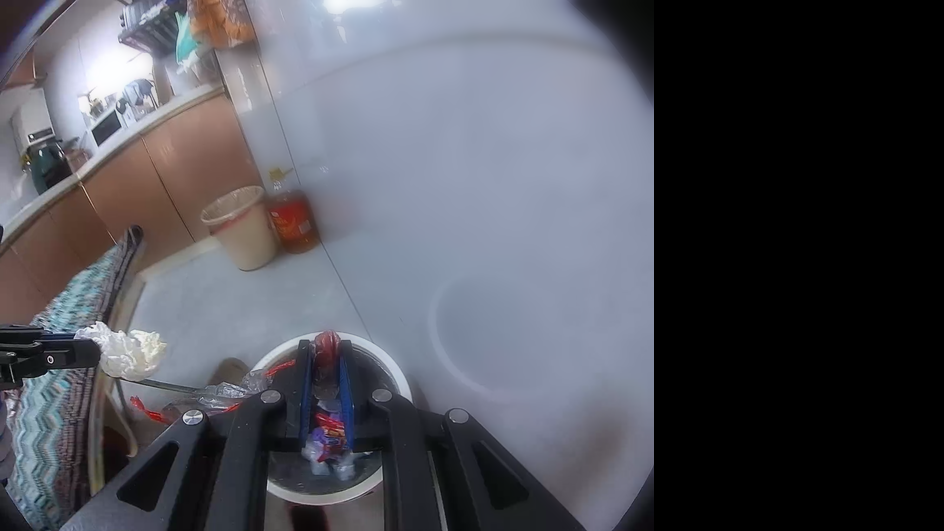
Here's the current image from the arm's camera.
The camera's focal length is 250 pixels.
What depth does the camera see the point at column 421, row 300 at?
roughly 23.0 centimetres

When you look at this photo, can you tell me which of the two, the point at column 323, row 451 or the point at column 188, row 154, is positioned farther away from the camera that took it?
the point at column 188, row 154

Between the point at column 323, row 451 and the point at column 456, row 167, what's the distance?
roughly 37.7 centimetres

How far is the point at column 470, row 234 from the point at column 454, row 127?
roughly 5.8 centimetres

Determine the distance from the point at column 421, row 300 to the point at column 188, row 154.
roughly 114.6 centimetres

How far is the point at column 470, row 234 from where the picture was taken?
roughly 11.9 centimetres

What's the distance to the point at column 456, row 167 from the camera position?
roughly 10.5 centimetres

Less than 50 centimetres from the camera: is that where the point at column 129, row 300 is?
nope

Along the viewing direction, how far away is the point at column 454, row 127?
roughly 9.1 centimetres

